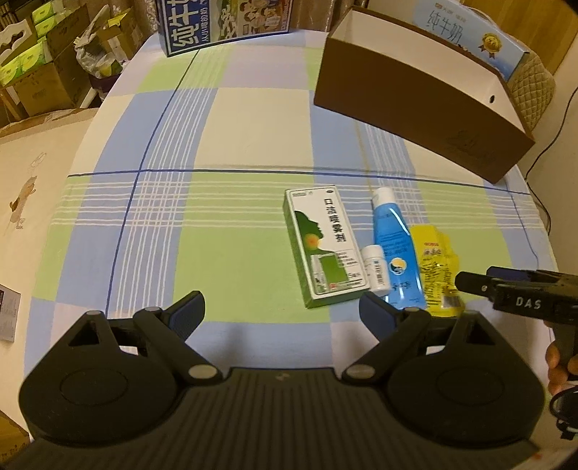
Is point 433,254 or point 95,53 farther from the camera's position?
point 95,53

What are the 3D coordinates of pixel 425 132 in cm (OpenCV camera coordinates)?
(21.3, -14.4, 34.1)

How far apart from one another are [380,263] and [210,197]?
7.60 inches

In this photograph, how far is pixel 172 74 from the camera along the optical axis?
1.305 feet

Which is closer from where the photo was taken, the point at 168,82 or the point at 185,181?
the point at 185,181

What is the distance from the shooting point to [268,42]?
473mm

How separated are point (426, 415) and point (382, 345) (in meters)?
0.03

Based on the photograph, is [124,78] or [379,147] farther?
[124,78]

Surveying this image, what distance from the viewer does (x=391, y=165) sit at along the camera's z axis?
0.34m

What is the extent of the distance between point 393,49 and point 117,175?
0.56 m

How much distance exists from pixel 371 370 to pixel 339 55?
0.35 meters

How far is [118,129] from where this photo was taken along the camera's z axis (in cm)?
33.0

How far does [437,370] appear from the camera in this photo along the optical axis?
0.05 meters

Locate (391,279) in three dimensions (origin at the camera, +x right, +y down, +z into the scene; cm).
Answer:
(11.1, 5.1, 25.8)

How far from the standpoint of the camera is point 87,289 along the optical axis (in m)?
0.23

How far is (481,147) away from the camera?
0.31 metres

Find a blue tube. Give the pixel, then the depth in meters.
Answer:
[393,250], 0.269 meters

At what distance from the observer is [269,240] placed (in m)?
0.28

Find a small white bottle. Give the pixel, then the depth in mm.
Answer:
(375, 268), 243 mm

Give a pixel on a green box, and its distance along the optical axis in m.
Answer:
(324, 246), 0.244 m
